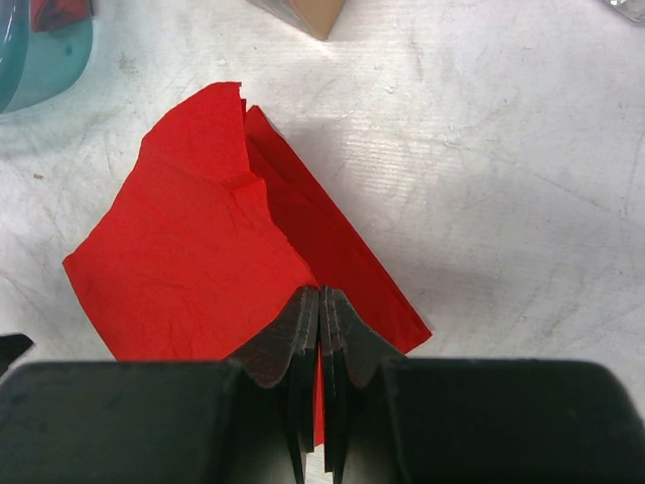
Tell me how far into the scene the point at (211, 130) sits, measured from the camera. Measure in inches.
Around 7 inches.
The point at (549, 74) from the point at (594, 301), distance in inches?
Around 5 inches.
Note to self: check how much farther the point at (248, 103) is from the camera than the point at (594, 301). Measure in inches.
Around 2 inches.
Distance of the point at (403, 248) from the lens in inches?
Around 10 inches.
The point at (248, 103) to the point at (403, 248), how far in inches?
Around 6 inches.
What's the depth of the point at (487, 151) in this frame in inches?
Around 9 inches.
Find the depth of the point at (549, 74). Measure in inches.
Around 9 inches.
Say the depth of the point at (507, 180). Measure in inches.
Around 9 inches.
